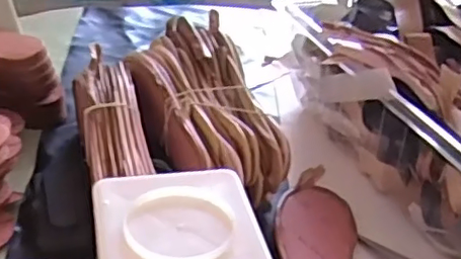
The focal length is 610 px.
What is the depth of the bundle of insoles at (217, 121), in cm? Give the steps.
Opposite edges: (166, 24), (266, 204)
True span ≈ 20.7 cm
Span in the image = √((266 - 166)² + (204 - 24)²) = 206 px
Distance = focal length · true span / span in the image = 610 · 20.7 / 206 = 61.3 cm
